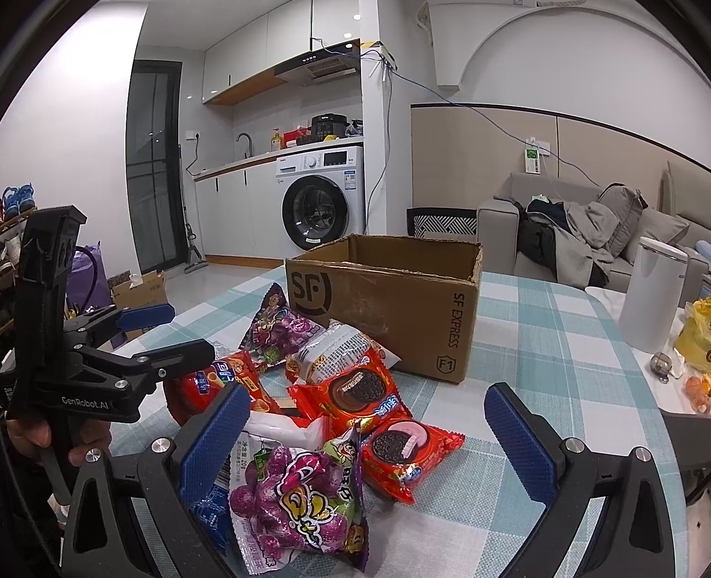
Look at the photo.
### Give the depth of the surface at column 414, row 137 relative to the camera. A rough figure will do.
1.8 metres.

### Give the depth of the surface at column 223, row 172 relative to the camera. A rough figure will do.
2.1 metres.

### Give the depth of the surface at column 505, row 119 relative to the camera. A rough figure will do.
1.5 metres.

